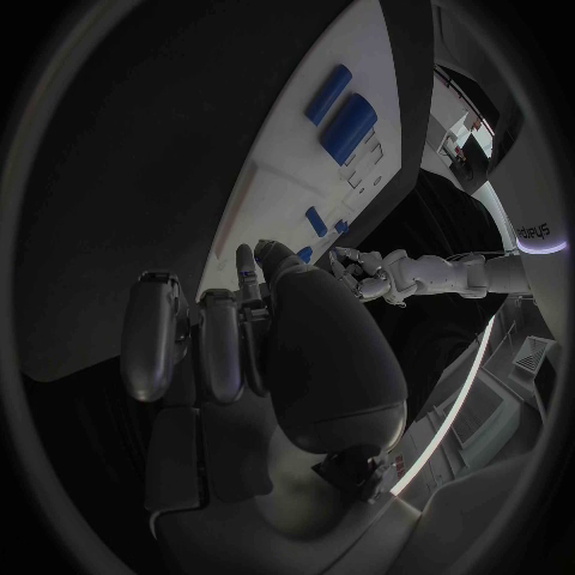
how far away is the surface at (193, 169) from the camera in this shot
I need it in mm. 104 mm.
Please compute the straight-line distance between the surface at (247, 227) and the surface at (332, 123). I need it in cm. 12.7 cm.
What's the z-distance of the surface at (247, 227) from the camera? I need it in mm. 171 mm.
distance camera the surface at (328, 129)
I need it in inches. 5.2 in.
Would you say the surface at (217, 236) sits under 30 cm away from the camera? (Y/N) Y.
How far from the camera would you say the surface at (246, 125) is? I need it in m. 0.101 m.
